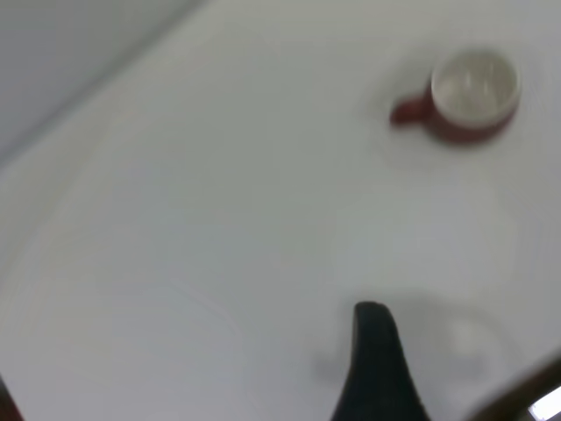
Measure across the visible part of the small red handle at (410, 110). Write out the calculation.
Actual span: about 2.7 cm
Edges: (408, 100), (414, 123)
Span in pixels = sqrt((414 - 408)^2 + (123 - 100)^2) = 24 px
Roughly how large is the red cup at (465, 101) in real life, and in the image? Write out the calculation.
Actual span: about 10.3 cm
Edges: (433, 134), (506, 60)
Span in pixels = sqrt((506 - 433)^2 + (134 - 60)^2) = 104 px
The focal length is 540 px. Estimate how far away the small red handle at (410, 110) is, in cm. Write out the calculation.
Distance from the camera = focal length * actual span / span in pixels = 540 * 2.7 / 24 = 60.8 cm
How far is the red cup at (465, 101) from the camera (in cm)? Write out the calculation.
Distance from the camera = focal length * actual span / span in pixels = 540 * 10.3 / 104 = 53.5 cm
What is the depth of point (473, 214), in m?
0.571
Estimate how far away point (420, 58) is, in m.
0.607
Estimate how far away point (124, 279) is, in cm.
64.9
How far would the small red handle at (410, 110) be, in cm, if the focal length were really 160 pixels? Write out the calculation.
Distance from the camera = focal length * actual span / span in pixels = 160 * 2.7 / 24 = 18.0 cm
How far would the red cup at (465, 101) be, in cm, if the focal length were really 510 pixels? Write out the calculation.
Distance from the camera = focal length * actual span / span in pixels = 510 * 10.3 / 104 = 50.5 cm
